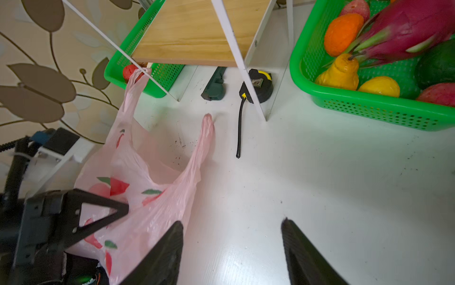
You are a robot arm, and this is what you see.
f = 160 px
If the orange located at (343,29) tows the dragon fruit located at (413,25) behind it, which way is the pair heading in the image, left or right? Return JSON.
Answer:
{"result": "left"}
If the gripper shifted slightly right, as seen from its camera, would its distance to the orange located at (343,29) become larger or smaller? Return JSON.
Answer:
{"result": "smaller"}
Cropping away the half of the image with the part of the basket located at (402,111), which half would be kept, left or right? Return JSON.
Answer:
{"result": "left"}
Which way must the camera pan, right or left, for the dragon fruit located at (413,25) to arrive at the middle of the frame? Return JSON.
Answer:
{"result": "right"}
